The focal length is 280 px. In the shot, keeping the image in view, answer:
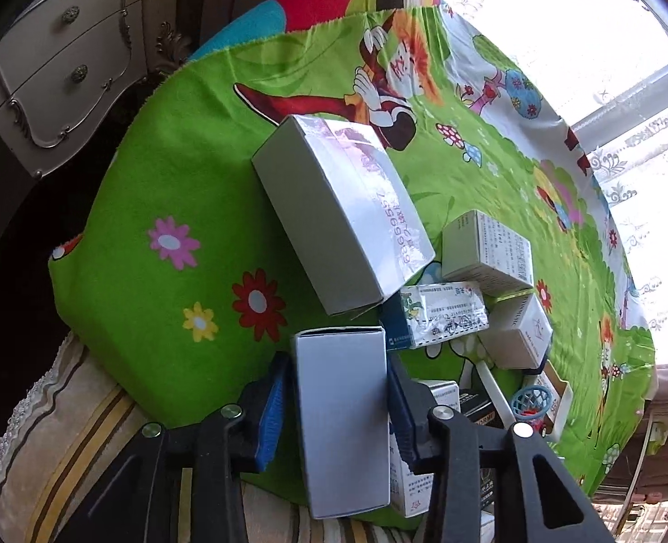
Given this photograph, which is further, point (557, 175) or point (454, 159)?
point (557, 175)

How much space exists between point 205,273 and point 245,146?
2.55 inches

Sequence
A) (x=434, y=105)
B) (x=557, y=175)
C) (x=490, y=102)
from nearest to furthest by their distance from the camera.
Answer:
(x=434, y=105), (x=490, y=102), (x=557, y=175)

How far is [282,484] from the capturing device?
0.112m

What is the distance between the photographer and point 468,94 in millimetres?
299

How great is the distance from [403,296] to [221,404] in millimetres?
102

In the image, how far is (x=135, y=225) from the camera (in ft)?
0.306

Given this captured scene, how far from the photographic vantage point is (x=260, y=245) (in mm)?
128

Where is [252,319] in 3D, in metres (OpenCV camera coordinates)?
(-0.038, 0.022, 0.125)

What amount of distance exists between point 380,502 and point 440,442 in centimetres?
5.5

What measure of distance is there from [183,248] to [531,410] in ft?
0.772

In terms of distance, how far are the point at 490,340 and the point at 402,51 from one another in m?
0.273

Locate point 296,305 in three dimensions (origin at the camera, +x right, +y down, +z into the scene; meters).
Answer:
(-0.019, 0.018, 0.142)

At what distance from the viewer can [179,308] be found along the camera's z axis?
10.1cm

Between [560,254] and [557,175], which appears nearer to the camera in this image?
[560,254]

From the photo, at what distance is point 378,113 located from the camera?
0.670 feet

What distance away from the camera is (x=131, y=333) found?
0.292 ft

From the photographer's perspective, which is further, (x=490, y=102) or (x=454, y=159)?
(x=490, y=102)

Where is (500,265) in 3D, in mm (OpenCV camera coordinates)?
(109, -5, 159)

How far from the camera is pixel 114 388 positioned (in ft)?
0.329

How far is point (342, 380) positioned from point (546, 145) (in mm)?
526

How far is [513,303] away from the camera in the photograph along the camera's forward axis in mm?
176

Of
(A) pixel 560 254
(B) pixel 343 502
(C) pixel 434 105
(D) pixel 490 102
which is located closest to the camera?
(B) pixel 343 502
